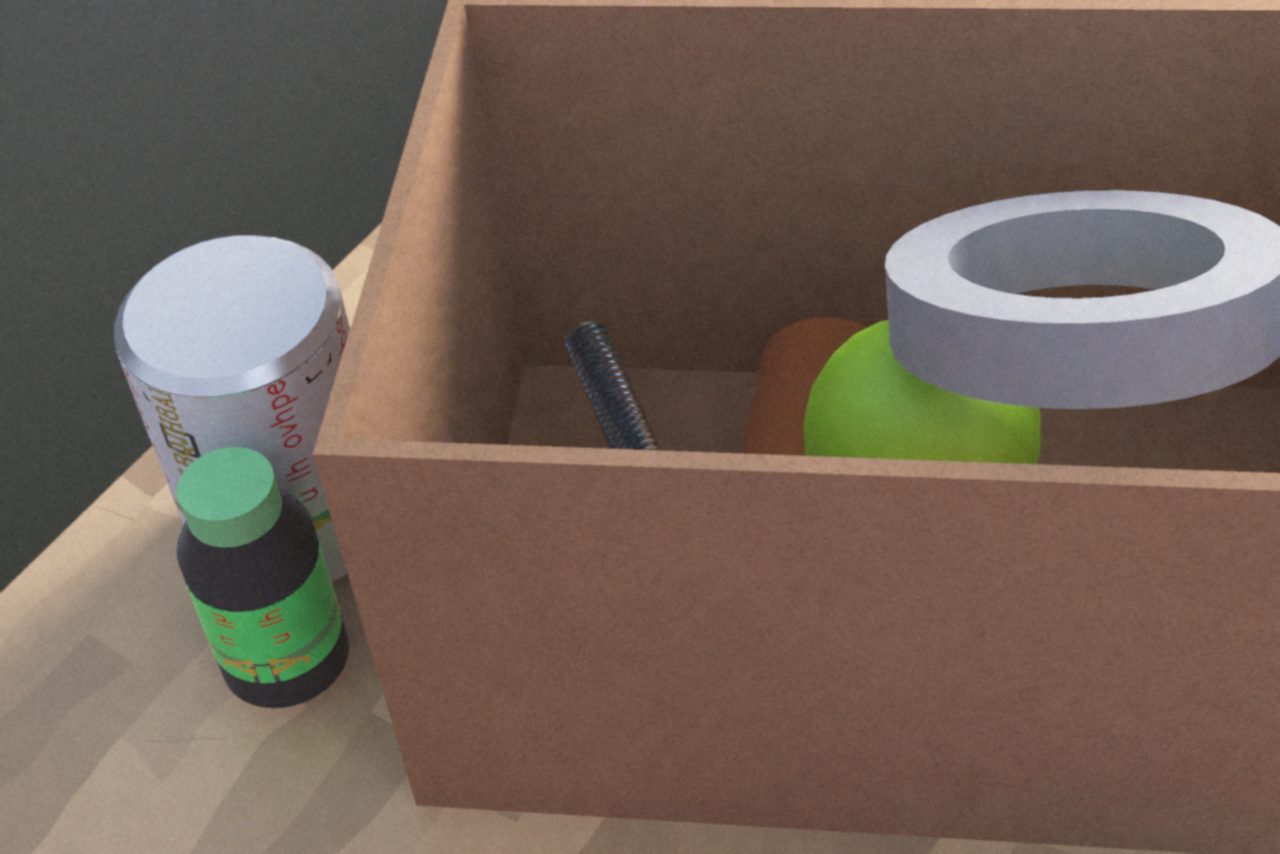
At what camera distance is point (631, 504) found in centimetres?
50.2

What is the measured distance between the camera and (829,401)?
1.885 feet

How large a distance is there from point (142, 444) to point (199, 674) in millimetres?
599

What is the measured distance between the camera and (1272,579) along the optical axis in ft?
1.625

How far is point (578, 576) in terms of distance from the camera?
527mm

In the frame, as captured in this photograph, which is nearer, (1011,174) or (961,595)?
(961,595)

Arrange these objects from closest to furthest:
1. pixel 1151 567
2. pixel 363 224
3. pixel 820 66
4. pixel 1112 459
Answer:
pixel 1151 567 < pixel 820 66 < pixel 1112 459 < pixel 363 224

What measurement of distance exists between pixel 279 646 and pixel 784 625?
0.186 m

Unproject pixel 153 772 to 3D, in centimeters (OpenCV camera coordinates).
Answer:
(-16.0, 11.4, 64.2)

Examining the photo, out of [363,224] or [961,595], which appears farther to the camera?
[363,224]

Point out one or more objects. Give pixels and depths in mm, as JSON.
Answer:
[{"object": "bottle", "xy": [258, 581], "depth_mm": 610}]

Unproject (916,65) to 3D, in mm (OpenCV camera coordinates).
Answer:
(89, -116, 628)

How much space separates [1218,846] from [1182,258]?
17.8 centimetres

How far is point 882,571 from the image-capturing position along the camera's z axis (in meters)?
0.511

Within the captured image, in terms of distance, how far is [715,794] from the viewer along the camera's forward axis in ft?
1.972

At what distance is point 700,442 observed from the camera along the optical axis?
2.360 feet

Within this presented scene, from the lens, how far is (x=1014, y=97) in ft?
2.076

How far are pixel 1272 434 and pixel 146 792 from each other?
0.411m
